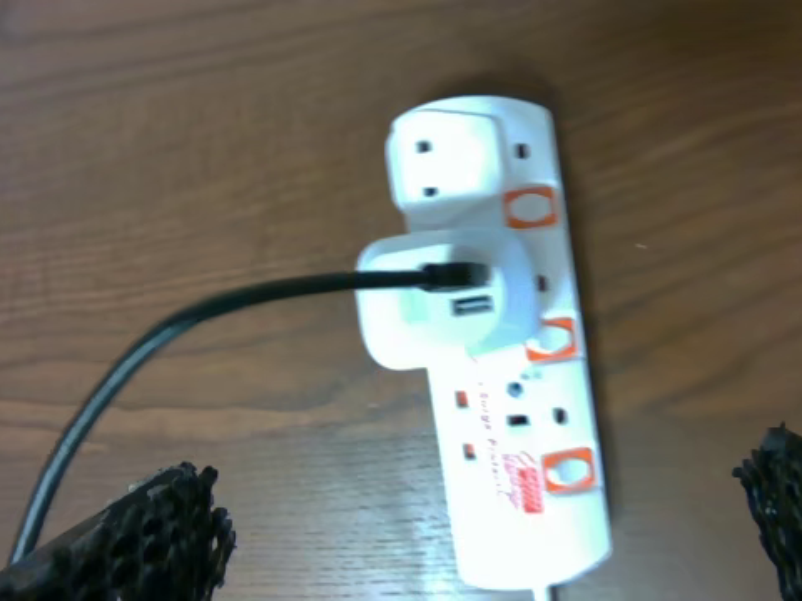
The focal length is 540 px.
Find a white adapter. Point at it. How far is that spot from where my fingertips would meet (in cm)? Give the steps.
Where the fingertips would meet: pixel (458, 497), depth ≈ 9.5 cm
White adapter: pixel (492, 336), depth ≈ 19.1 cm
Forward = object depth - fingertip depth = 19.1 - 9.5 = 9.6 cm
Right of the fingertips ≈ 1.2 cm
Down from the fingertips ≈ -2.1 cm
Distance = sqrt(forward^2 + right^2 + down^2) = sqrt(9.6^2 + 1.2^2 + (-2.1)^2) = 9.9 cm
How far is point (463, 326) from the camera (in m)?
0.192
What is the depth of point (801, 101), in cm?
22.0
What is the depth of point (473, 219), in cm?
21.8
